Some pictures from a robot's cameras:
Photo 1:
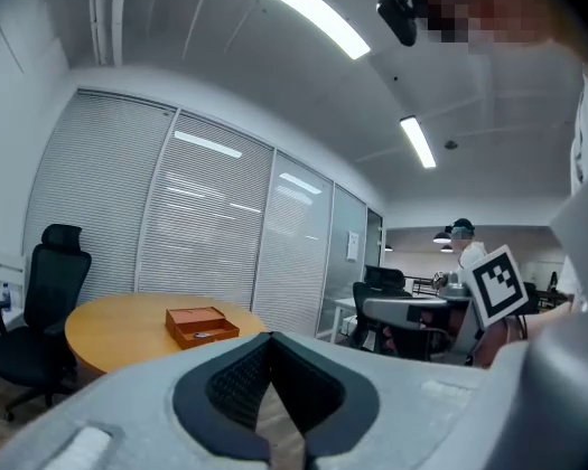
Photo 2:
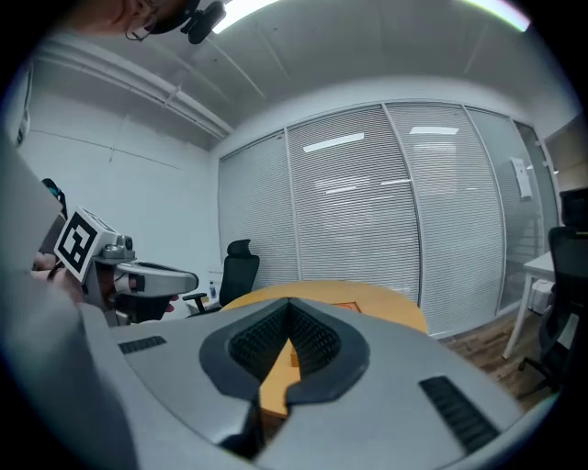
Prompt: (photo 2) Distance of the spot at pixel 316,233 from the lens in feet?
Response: ~4.1 ft

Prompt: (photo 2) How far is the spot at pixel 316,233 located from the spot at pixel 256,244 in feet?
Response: ~2.3 ft

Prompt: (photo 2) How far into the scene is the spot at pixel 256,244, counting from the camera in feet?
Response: ~5.0 ft

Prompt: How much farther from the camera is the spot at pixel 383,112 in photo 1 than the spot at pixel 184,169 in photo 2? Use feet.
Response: 2.5 ft

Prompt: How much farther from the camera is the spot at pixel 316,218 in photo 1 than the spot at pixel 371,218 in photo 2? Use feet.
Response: 4.0 ft

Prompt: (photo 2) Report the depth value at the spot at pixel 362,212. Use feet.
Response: ~3.6 ft

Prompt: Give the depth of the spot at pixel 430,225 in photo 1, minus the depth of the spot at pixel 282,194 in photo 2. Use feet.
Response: 6.2 ft

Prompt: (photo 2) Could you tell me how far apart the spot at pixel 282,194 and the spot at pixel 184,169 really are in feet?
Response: ~4.7 ft

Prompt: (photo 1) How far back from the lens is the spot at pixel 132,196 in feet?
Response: ~3.2 ft

